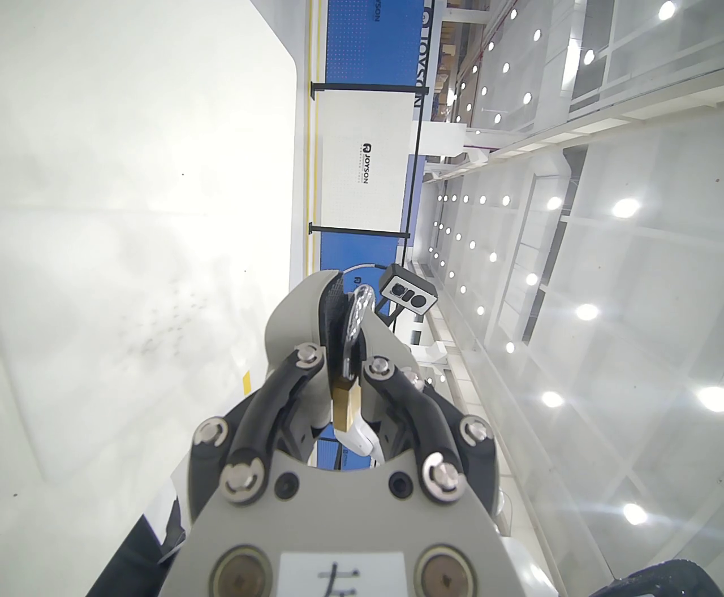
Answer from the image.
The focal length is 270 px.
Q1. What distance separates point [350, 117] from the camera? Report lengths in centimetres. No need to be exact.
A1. Approximately 261 cm.

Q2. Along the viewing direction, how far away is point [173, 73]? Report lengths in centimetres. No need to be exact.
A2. Approximately 25 cm.

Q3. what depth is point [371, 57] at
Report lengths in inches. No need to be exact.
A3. Approximately 93 in.

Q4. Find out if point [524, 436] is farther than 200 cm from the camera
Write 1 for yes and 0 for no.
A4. 1

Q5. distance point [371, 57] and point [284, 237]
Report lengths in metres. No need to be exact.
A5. Approximately 2.70 m.

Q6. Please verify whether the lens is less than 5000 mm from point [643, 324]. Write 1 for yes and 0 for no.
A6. 1

